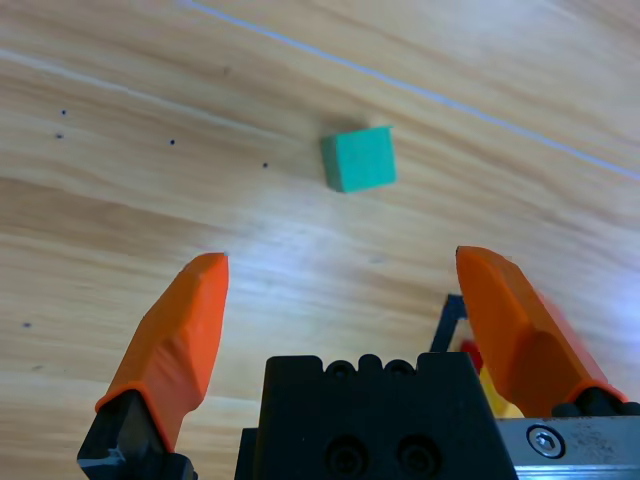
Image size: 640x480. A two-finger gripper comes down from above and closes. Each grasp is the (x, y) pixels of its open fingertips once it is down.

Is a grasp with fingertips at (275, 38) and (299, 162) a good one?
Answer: No

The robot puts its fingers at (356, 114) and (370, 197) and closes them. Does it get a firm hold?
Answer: Yes

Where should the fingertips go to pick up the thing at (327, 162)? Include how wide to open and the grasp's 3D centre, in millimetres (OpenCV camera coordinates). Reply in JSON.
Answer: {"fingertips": [[303, 137], [390, 189]], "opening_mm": 80, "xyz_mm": [23, -60, 298]}

